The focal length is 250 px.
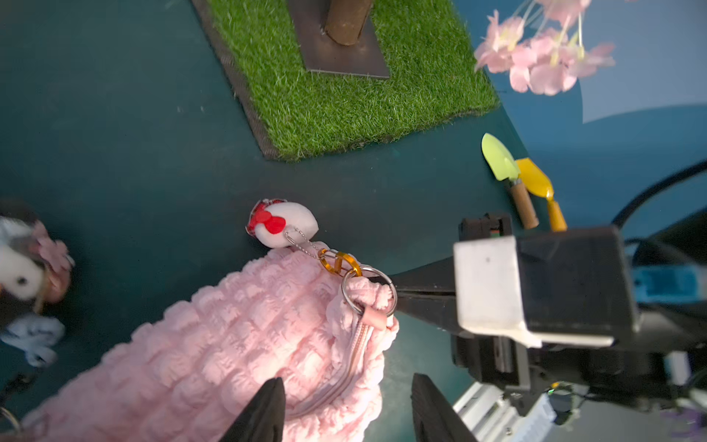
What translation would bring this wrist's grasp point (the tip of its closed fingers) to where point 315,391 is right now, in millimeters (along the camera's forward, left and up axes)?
(63, 22, -44)

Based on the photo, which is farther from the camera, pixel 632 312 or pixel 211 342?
pixel 211 342

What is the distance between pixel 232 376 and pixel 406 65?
0.450 meters

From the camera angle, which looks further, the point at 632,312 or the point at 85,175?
the point at 85,175

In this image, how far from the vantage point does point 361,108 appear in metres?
0.351

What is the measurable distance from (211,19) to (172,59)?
7.0 cm

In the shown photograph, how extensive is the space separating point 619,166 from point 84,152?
77.0 centimetres

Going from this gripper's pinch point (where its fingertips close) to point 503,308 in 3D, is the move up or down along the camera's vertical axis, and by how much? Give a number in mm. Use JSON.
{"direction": "up", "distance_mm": 27}

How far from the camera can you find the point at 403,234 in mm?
347

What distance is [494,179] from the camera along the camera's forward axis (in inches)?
17.33

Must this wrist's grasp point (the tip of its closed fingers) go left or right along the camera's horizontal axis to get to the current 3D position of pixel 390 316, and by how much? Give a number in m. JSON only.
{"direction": "right", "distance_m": 0.028}

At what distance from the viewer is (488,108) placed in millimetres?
468

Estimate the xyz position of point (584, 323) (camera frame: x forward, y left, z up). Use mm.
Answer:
(72, -69, -24)

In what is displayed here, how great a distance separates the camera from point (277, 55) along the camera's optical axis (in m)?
0.319

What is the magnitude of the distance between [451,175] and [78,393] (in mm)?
454

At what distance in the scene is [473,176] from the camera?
423 millimetres

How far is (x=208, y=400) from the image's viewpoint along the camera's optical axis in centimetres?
15.2

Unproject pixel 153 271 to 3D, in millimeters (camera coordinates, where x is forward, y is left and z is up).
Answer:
(233, 185, -32)

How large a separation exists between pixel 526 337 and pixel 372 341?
9.2 cm

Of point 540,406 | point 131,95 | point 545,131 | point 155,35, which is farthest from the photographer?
point 545,131

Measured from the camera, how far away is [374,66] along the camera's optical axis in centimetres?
36.9

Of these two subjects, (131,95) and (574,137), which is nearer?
(131,95)

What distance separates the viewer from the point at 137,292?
0.225 m

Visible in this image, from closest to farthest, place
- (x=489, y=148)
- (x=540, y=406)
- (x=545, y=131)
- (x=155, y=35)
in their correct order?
1. (x=155, y=35)
2. (x=540, y=406)
3. (x=489, y=148)
4. (x=545, y=131)

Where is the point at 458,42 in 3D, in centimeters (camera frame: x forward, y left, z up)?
(46.3, -20.4, 33.7)

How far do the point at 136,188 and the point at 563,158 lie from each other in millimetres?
696

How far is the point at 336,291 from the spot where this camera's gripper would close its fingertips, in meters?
0.095
